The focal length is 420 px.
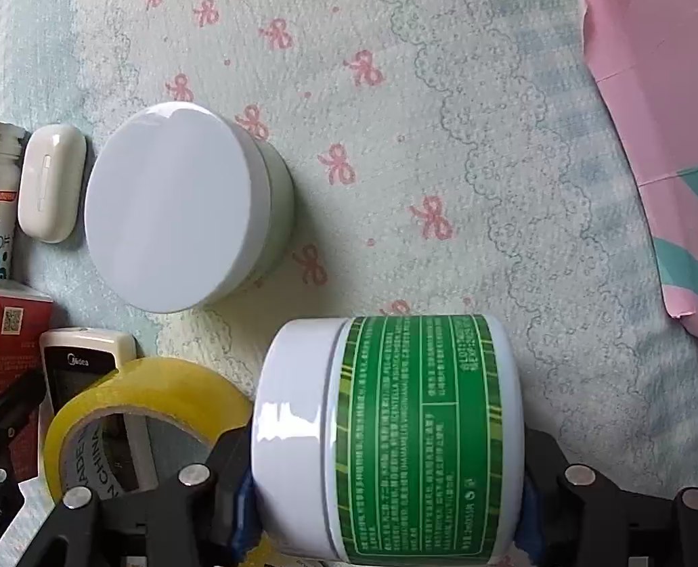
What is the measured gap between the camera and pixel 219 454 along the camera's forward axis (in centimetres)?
9.1

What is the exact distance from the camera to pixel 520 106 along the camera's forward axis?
0.129 m

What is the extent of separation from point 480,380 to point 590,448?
0.097 metres

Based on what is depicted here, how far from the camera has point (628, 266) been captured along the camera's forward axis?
12.7 cm

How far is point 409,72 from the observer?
135 mm

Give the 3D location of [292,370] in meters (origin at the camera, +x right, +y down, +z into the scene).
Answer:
(-0.013, 0.019, 0.091)

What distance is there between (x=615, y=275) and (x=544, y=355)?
0.130 feet

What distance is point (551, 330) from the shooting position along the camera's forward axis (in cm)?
13.6

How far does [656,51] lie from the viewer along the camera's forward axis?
0.083 meters

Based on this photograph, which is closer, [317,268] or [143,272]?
[143,272]

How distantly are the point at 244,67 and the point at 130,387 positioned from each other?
0.415 ft

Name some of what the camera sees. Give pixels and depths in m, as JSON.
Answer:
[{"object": "bedsheet", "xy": [418, 30], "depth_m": 0.132}, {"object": "yellow tape roll", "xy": [147, 409], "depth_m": 0.124}, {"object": "remote", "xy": [79, 362], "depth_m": 0.163}, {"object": "green-labelled jar", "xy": [387, 436], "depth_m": 0.078}]

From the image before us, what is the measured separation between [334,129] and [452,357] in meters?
0.096

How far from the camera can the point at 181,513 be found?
0.218 feet

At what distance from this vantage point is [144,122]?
0.385 feet

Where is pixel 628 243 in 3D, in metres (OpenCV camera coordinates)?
(0.100, -0.015, 0.126)

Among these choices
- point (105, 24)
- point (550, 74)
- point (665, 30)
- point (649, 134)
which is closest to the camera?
point (665, 30)

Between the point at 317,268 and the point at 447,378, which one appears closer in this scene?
the point at 447,378
